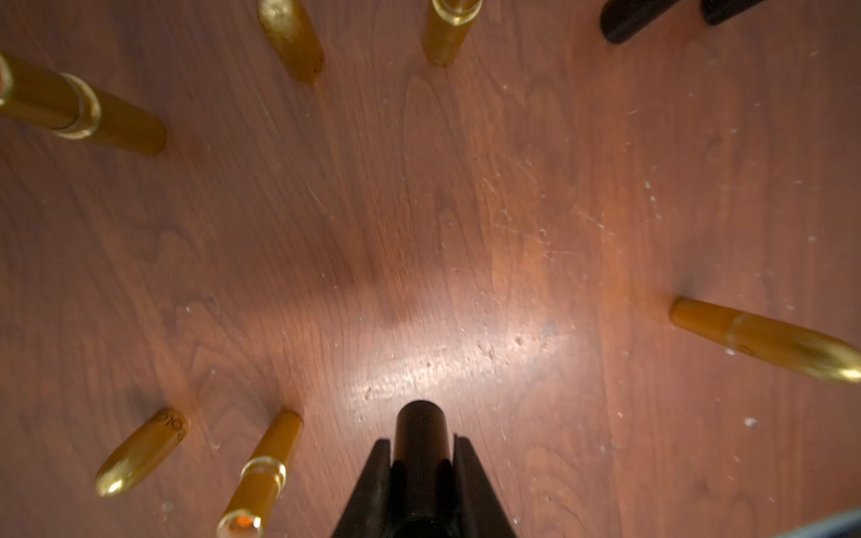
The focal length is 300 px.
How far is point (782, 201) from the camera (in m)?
0.182
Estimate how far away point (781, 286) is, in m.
0.192
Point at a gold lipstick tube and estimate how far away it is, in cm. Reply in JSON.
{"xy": [243, 520], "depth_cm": 12.0}
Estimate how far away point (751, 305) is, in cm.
19.3
